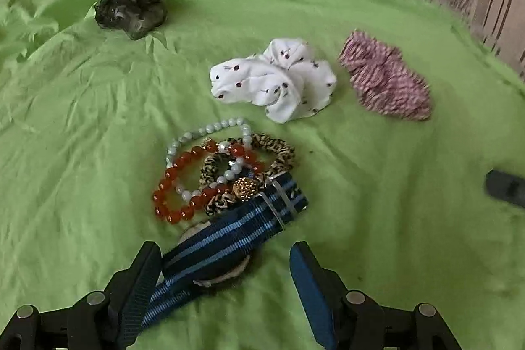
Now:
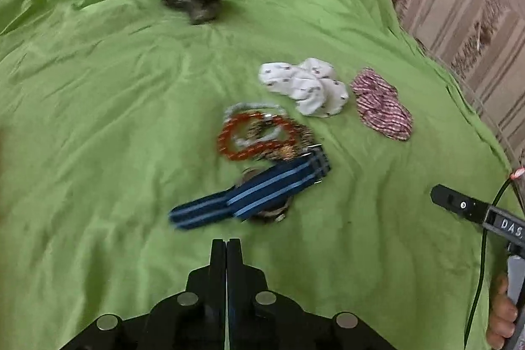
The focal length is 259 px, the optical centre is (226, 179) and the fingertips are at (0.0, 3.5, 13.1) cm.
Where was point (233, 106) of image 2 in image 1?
[178, 141]
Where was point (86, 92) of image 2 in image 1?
[23, 167]
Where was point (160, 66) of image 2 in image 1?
[94, 108]
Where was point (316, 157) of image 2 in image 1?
[275, 195]
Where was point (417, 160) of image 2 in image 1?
[446, 142]
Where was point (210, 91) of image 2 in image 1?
[148, 127]
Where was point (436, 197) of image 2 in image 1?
[491, 191]
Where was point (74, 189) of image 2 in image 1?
[21, 295]
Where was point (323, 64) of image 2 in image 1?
[293, 44]
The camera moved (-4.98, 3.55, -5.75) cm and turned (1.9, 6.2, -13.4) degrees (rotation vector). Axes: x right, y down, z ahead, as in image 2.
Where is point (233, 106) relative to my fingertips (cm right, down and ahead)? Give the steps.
Same point in image 1: (178, 141)
Lens distortion: small
Corrected for the turn = (178, 141) rotated by (-1.9, -6.2, 13.4) degrees = (158, 135)
Disparity in x = 158 - 233 = -75 px
Pixels from centre = 158 - 226 = -68 px
Depth = (focal length * move right - pixels from centre * move ahead) / disparity = (259 * (-4.98) - (-68) * (-5.75)) / (-75) = (-1289.82 - 391) / (-75) = -1680.82 / (-75) = 22.4 cm
Right of the camera: about 0.6 cm
Down from the camera: about -6.5 cm
Offset = (right, down, depth) - fingertips = (0.6, -6.5, 22.4) - (0.0, 3.5, 13.1) = (0.6, -10.0, 9.3) cm
Between the fingers? no
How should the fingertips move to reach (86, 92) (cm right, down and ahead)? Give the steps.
Same point in image 1: (23, 167)
Lens distortion: too large to triangulate
Depth by eye: about 20.3 cm
Right of the camera: about -12.9 cm
Down from the camera: about -8.0 cm
Offset = (right, down, depth) - fingertips = (-12.9, -8.0, 20.3) - (0.0, 3.5, 13.1) = (-12.9, -11.5, 7.2) cm
Between the fingers? no
